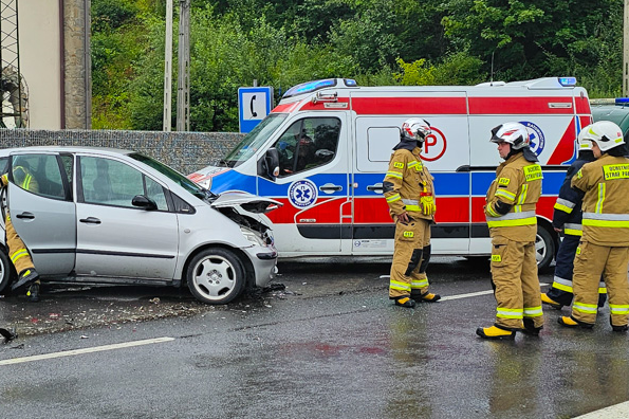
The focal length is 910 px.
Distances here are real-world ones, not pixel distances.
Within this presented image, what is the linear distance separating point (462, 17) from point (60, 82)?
58.7 feet

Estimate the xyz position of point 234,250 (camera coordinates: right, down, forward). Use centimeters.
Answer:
(-85, 43, 967)

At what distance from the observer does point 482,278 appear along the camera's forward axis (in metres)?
12.0

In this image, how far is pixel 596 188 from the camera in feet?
27.9

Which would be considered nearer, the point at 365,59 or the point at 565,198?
the point at 565,198

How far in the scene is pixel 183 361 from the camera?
716cm

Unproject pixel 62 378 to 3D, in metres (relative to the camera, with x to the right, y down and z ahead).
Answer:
(-1.82, 1.22, 6.60)

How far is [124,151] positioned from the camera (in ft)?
33.1

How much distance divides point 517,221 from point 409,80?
27743mm

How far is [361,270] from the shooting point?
501 inches

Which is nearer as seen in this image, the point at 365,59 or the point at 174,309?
the point at 174,309

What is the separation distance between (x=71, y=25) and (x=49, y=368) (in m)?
22.5

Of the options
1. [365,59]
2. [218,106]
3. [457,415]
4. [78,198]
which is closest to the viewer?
[457,415]

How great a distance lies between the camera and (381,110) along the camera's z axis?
12040 mm

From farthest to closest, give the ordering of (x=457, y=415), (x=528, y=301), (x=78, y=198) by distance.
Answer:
(x=78, y=198) > (x=528, y=301) > (x=457, y=415)

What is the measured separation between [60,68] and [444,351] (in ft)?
74.2

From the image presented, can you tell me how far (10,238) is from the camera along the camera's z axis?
31.3 feet

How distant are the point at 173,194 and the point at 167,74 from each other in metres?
15.3

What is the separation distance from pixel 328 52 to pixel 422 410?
37.6 m

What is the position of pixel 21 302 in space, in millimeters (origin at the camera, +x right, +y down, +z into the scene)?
(-3078, 972, 9586)

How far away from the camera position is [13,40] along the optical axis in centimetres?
2653

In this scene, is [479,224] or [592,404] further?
[479,224]

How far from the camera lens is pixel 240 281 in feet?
31.6
